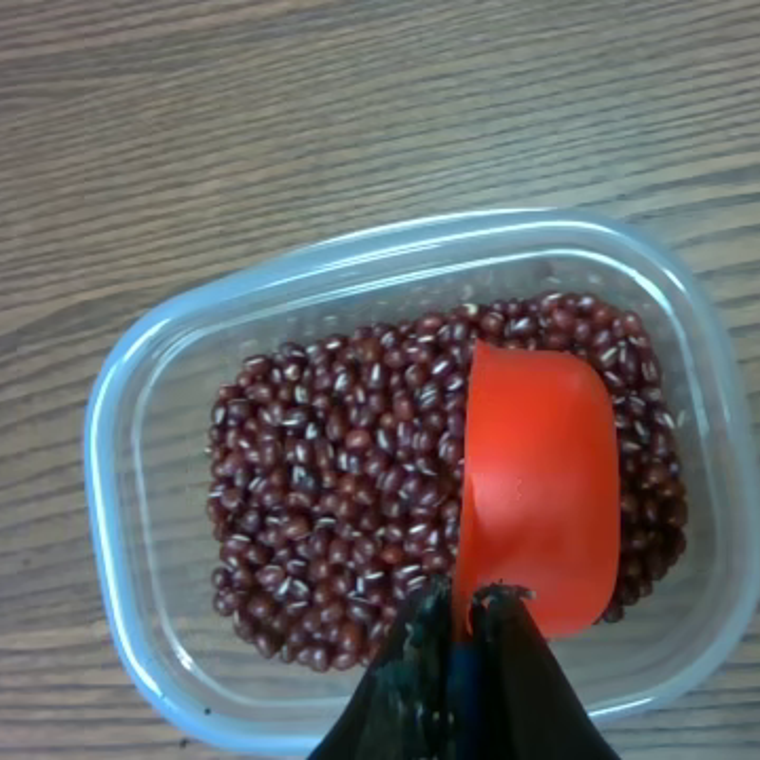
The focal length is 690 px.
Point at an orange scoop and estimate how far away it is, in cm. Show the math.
Location: (539, 545)
Edge pixels: (463, 486), (617, 497)
Apparent size = √((617 - 463)² + (497 - 486)²) = 154 px
Actual size ≈ 3.0 cm
Distance from the camera = focal length × actual size / apparent size = 690 × 3.0 / 154 = 13.4 cm
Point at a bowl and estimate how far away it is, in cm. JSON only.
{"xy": [252, 706], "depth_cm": 16.8}
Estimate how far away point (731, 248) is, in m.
0.220
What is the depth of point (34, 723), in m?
0.254
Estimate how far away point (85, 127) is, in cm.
25.9
